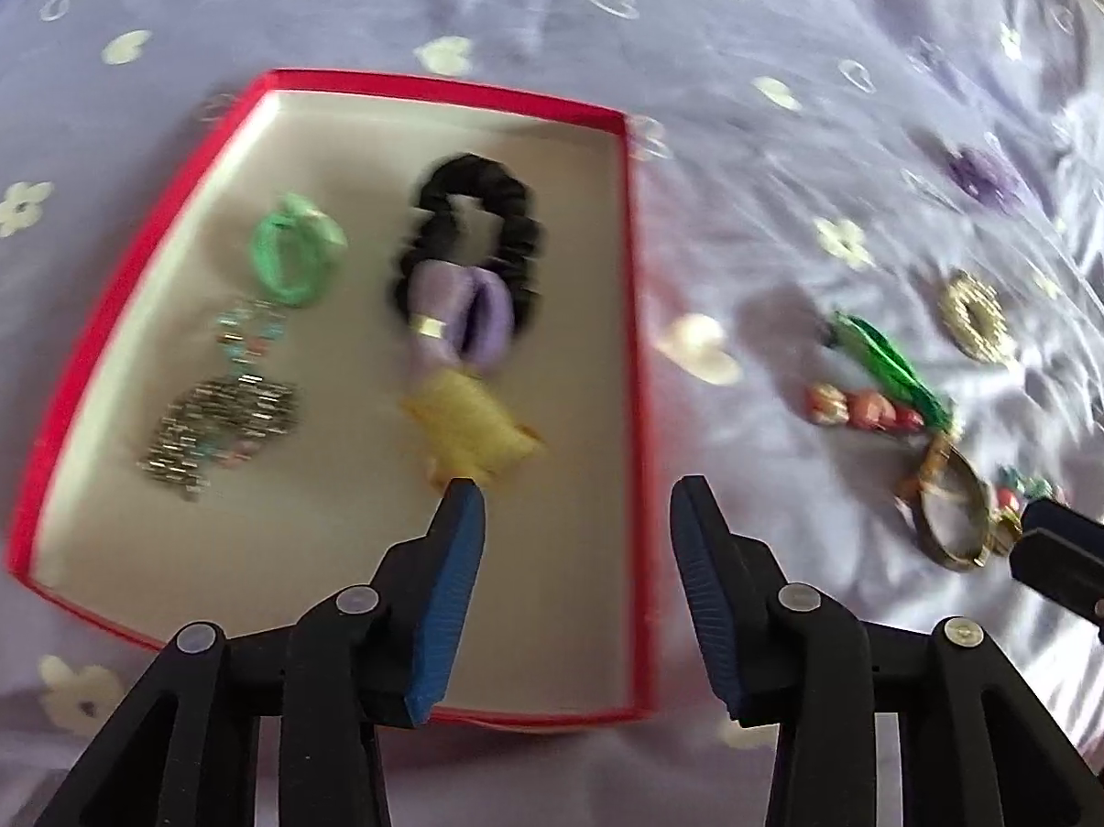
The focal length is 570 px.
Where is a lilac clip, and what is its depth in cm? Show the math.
Location: (453, 298)
Edges: (411, 319), (512, 314)
Apparent size = √((512 − 411)² + (319 − 314)²) = 101 px
Real size ≈ 3.7 cm
Depth = focal length × real size / apparent size = 570 × 3.7 / 101 = 20.9 cm
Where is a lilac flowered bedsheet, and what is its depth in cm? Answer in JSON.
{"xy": [814, 0], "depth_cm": 45.9}
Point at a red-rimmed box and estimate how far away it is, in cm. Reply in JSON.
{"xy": [560, 636], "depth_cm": 16.5}
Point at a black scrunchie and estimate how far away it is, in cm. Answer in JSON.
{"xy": [478, 178], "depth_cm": 23.9}
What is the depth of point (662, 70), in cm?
36.9
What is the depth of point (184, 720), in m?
0.048
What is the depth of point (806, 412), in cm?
24.0
